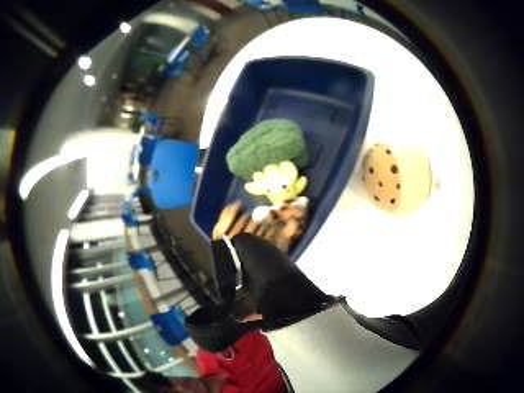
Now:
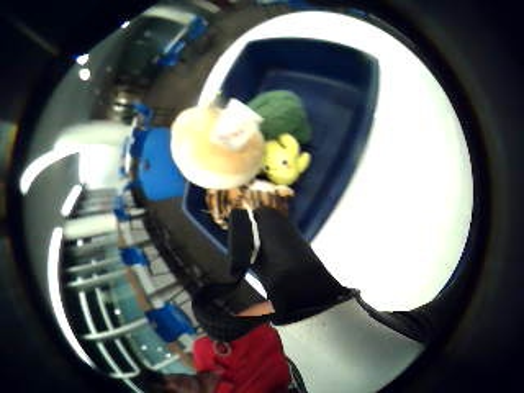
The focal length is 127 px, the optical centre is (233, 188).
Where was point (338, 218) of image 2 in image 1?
[332, 231]
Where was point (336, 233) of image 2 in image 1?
[331, 244]
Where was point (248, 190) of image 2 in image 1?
moved
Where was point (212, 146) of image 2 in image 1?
moved
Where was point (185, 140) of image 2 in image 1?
moved
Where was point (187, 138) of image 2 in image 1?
moved
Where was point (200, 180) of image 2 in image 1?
moved
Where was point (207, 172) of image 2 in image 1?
moved
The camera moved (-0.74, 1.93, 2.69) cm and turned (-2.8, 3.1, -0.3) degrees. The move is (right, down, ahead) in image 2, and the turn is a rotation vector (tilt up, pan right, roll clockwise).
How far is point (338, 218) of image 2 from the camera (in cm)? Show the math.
Match in image 1: (332, 231)
Lens distortion: too large to triangulate
Depth: about 17.5 cm
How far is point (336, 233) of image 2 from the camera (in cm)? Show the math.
Match in image 1: (331, 244)
Lens distortion: too large to triangulate
Depth: about 17.7 cm
